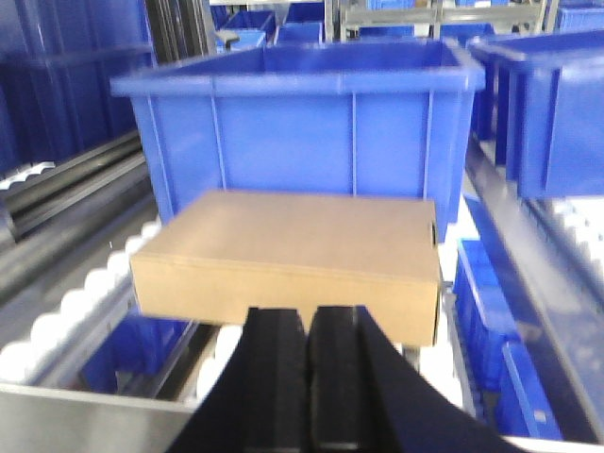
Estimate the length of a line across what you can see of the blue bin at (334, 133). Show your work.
Real size ≈ 33.2 cm
Edge pixels: (136, 118), (466, 143)
Size in pixels = sqrt((466 - 136)^2 + (143 - 118)^2) = 331 px
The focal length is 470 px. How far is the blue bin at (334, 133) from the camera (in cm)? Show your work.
Distance = focal length * real size / size in pixels = 470 * 33.2 / 331 = 47.1 cm
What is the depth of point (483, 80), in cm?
39.7
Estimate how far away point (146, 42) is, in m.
1.035
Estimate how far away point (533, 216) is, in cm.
58.3
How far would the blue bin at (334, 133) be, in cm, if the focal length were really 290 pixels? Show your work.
Distance = focal length * real size / size in pixels = 290 * 33.2 / 331 = 29.1 cm
